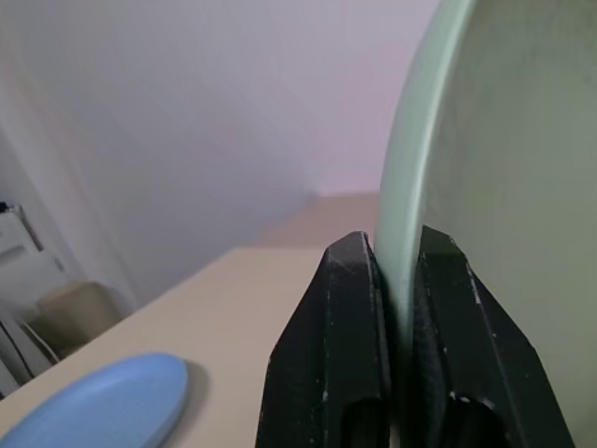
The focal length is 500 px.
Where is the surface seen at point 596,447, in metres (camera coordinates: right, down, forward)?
(0.092, 0.069, 0.149)

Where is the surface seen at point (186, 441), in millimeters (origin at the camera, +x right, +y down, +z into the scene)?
(-90, 175, 411)

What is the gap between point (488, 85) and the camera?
11.8 cm

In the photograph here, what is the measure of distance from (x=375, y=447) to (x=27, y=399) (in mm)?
685

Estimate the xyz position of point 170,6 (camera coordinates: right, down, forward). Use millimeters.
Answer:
(-223, -382, 885)

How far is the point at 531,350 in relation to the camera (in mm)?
63

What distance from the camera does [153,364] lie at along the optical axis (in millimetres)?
522

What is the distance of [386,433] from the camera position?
6.1 centimetres

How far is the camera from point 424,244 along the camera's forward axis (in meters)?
0.08

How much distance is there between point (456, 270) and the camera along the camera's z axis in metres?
0.07

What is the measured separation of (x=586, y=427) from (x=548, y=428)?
0.391 ft

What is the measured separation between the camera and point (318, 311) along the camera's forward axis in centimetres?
6.9

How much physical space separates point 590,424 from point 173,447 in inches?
13.47

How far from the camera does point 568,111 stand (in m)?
0.14

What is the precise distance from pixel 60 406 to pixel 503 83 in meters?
0.55

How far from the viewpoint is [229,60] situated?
0.87 m

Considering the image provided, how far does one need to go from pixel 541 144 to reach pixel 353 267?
0.09 metres
